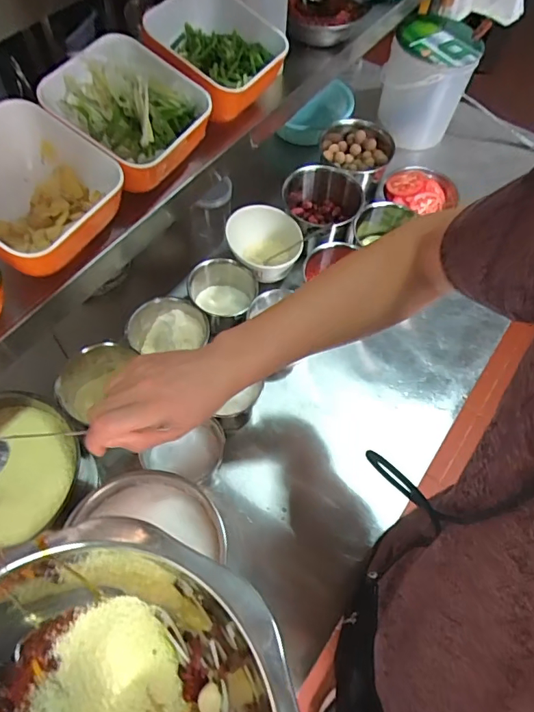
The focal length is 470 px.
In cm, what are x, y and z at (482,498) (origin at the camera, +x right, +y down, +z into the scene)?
(14.9, 9.9, 32.7)

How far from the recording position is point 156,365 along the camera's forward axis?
0.439m

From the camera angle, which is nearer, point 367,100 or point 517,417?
point 517,417

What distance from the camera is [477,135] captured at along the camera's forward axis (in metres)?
1.120

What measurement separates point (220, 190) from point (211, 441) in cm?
45.1

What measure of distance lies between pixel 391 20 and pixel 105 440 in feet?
3.085

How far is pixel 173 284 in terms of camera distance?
99.3 centimetres

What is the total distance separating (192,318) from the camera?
2.646 feet

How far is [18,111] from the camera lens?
1.653 ft

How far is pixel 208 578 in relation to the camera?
40.3 cm

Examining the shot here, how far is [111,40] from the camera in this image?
54.9 centimetres

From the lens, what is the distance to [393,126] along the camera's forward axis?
1161 millimetres

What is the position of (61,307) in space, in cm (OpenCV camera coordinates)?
(-33.6, -7.9, 77.4)

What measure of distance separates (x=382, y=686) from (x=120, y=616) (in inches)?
9.86

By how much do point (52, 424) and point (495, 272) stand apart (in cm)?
60.3

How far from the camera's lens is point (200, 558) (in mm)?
411

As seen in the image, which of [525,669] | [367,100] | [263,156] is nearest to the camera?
[525,669]

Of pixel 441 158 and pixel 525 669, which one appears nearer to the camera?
pixel 525 669

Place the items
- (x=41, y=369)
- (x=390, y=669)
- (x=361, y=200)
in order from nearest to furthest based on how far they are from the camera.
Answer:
(x=390, y=669) → (x=41, y=369) → (x=361, y=200)

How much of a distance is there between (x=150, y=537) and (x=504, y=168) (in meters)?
1.123

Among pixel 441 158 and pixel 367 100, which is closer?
pixel 441 158

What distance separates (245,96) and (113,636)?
2.100 feet

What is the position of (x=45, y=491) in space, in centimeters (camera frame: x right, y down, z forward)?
(-29.0, 17.7, 62.0)
